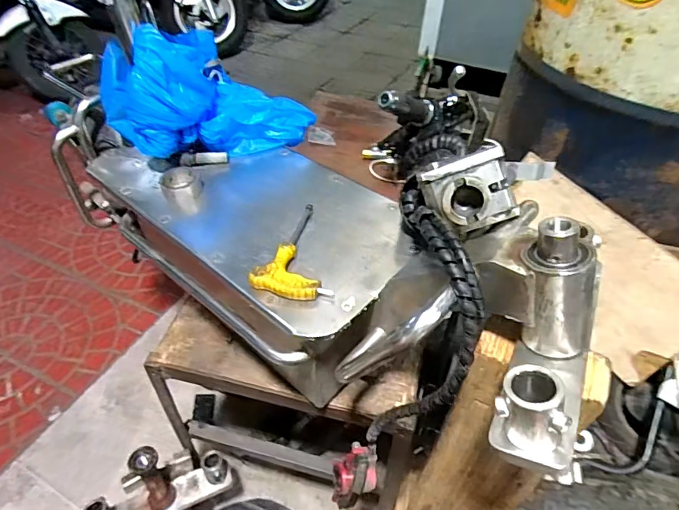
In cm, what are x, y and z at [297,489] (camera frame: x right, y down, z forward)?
(-7.8, 42.8, 84.3)

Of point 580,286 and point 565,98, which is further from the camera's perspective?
point 565,98

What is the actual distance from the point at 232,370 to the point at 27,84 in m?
2.276

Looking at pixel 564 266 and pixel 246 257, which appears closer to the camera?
pixel 564 266

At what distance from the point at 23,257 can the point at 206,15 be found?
142.6 centimetres

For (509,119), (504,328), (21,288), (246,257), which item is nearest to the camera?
(504,328)

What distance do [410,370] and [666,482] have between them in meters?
0.598

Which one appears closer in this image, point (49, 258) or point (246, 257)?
point (246, 257)

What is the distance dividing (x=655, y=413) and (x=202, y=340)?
80.6 cm

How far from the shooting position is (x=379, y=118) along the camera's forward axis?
108.4 centimetres

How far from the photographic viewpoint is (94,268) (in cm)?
124.3

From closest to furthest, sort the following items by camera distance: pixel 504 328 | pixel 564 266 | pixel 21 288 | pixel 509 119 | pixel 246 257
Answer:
pixel 564 266
pixel 504 328
pixel 246 257
pixel 509 119
pixel 21 288

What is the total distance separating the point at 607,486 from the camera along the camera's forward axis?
59.4cm

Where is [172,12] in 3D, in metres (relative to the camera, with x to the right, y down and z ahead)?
(-0.765, -1.103, 2.090)

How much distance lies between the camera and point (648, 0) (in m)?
0.729

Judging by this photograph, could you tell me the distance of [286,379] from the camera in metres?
0.575

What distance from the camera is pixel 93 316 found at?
1116 millimetres

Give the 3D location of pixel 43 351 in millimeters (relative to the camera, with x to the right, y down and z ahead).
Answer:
(-674, 220, 1032)

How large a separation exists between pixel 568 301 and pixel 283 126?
0.438 meters

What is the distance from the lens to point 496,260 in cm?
33.4

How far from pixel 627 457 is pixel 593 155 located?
564 mm

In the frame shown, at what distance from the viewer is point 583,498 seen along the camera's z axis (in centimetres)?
58.1

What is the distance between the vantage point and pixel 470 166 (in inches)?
14.95
